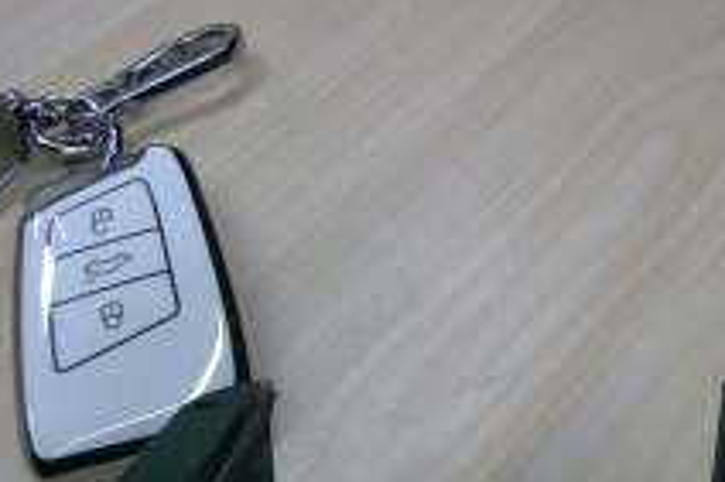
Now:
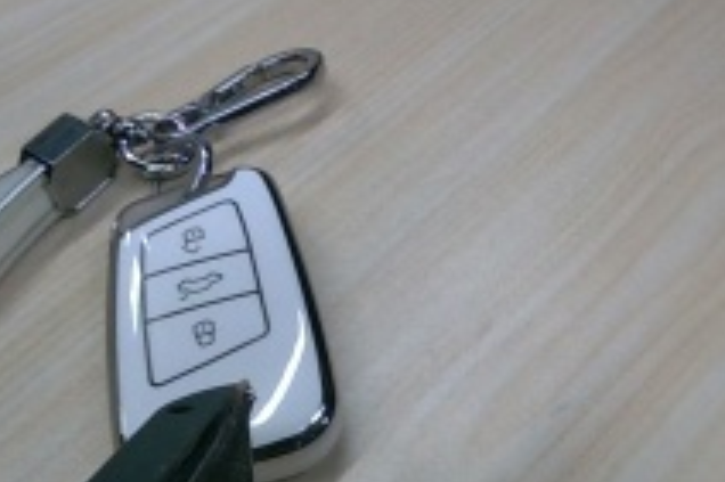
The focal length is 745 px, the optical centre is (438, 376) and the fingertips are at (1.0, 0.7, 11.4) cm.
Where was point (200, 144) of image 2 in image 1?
[109, 122]
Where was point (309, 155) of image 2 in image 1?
[230, 132]
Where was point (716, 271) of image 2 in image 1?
[649, 236]
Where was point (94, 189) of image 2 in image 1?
[4, 175]
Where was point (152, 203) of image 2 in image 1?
[61, 185]
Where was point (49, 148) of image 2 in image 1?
out of view
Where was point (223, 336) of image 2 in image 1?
[131, 318]
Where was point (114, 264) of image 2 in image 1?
[21, 249]
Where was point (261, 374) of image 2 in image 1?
[174, 355]
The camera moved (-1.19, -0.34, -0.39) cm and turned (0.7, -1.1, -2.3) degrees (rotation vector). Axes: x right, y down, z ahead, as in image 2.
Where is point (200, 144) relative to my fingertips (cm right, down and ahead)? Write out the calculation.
Match in image 1: (109, 122)
Lens distortion: small
With the camera's turn undone = (109, 122) rotated by (-0.7, 1.1, 2.3) degrees = (137, 122)
Shift in x = 137 - 200 = -63 px
Pixels from centre = 137 - 438 = -301 px
Depth = (focal length * move right - pixels from centre * move ahead) / shift = (745 * (-1.19) - (-301) * (-0.39)) / (-63) = (-886.55 - 117.39) / (-63) = -1003.94 / (-63) = 15.9 cm
Right of the camera = (x - centre x) * depth / focal length = (200 - 438) * 15.9 / 745 = -5.1 cm
Down from the camera = (y - centre y) * depth / focal length = (144 - 376) * 15.9 / 745 = -5.0 cm
From the fingertips = (right, down, depth) - fingertips = (-5.1, -5.0, 15.9) - (1.0, 0.7, 11.4) = (-6.1, -5.7, 4.5) cm
Between the fingers? no
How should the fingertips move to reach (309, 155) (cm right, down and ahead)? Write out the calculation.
Match in image 1: (230, 132)
Lens distortion: small
With the camera's turn undone = (230, 132) rotated by (-0.7, 1.1, 2.3) degrees = (256, 135)
Shift in x = 256 - 309 = -53 px
Pixels from centre = 256 - 438 = -182 px
Depth = (focal length * move right - pixels from centre * move ahead) / shift = (745 * (-1.19) - (-182) * (-0.39)) / (-53) = (-886.55 - 70.98) / (-53) = -957.53 / (-53) = 18.1 cm
Right of the camera = (x - centre x) * depth / focal length = (309 - 438) * 18.1 / 745 = -3.1 cm
Down from the camera = (y - centre y) * depth / focal length = (155 - 376) * 18.1 / 745 = -5.4 cm
From the fingertips = (right, down, depth) - fingertips = (-3.1, -5.4, 18.1) - (1.0, 0.7, 11.4) = (-4.1, -6.1, 6.7) cm
Between the fingers? no
